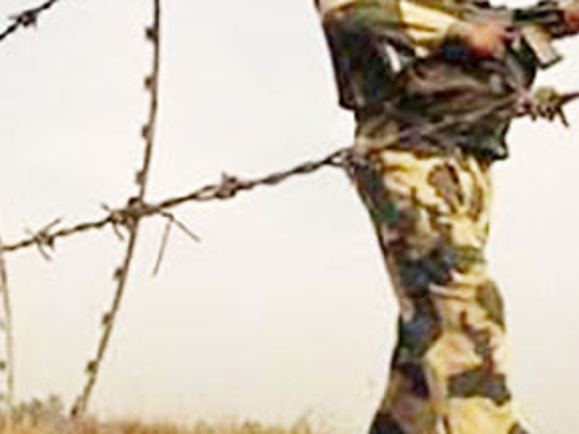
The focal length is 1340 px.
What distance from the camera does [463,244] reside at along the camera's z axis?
2.24 metres

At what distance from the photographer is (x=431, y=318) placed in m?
2.21

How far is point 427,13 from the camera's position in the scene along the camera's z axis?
222 cm

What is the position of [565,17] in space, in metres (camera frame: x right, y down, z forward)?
(0.28, -0.20, 1.42)

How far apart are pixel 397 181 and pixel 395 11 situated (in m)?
0.28

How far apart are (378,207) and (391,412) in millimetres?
344

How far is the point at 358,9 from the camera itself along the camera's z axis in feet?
7.33

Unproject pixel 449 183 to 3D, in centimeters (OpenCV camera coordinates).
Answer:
(26, -6, 227)

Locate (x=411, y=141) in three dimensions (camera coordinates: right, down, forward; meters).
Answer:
(0.09, -0.06, 1.03)

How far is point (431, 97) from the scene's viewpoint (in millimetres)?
2133

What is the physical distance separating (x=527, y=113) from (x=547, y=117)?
15 millimetres

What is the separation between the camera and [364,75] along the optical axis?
2359 mm

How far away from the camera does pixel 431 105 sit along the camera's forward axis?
7.07 ft

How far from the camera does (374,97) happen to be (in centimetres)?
234

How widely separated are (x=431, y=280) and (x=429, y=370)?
0.48ft

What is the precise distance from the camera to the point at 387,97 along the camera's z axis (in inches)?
88.9

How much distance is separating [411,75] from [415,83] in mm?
18
